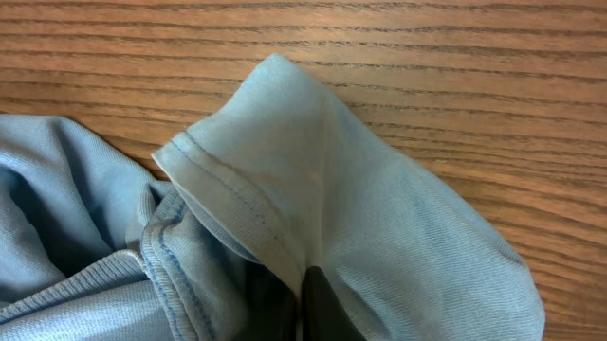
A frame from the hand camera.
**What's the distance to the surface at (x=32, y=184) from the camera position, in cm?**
13.0 centimeters

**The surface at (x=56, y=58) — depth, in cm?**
14.4 centimeters

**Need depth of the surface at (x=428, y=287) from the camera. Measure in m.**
0.141 meters

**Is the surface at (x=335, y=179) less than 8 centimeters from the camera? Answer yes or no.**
No

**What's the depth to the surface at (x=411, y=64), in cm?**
13.7 centimeters

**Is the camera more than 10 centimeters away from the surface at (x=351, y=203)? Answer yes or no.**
Yes

